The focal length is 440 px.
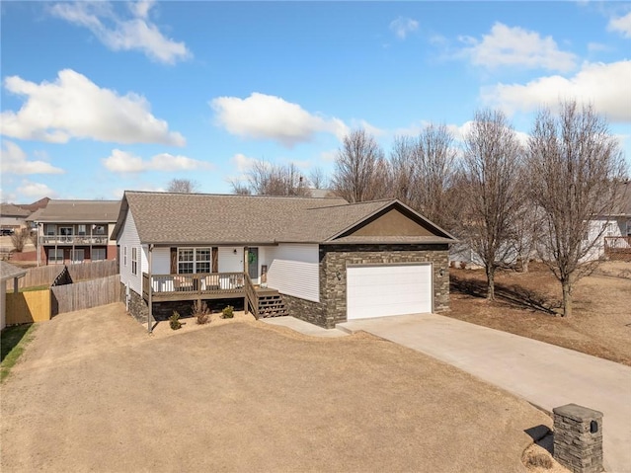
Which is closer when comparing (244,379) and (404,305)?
(244,379)

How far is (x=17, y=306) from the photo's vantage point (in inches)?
839

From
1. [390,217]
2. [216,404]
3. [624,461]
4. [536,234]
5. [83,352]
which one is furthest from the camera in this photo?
[536,234]

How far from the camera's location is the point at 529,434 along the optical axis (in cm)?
854

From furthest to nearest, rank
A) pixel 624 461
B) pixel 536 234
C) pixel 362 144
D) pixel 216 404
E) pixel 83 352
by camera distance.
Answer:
pixel 362 144 → pixel 536 234 → pixel 83 352 → pixel 216 404 → pixel 624 461

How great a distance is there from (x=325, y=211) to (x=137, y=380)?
41.0 ft

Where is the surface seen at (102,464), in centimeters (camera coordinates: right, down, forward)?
(-371, 397, 764)

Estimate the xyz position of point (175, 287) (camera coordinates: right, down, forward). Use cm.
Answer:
(-605, 222, 1898)

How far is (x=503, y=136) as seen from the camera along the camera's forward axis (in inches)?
874

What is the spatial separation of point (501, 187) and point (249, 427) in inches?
682

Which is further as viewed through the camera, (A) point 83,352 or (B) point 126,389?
(A) point 83,352

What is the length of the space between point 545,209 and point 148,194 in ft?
62.0

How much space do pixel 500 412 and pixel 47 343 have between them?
54.6 feet

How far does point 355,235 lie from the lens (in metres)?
18.7

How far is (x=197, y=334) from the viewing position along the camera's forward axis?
56.0ft

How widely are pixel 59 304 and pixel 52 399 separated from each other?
1442cm

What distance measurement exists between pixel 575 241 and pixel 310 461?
14.1m

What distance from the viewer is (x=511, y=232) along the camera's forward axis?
881 inches

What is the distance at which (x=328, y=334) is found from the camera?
16656 mm

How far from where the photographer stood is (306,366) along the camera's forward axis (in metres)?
12.8

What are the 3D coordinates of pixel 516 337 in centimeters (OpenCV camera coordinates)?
(709, 354, 1544)

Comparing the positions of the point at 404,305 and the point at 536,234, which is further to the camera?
the point at 536,234

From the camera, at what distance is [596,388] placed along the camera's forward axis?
34.6ft
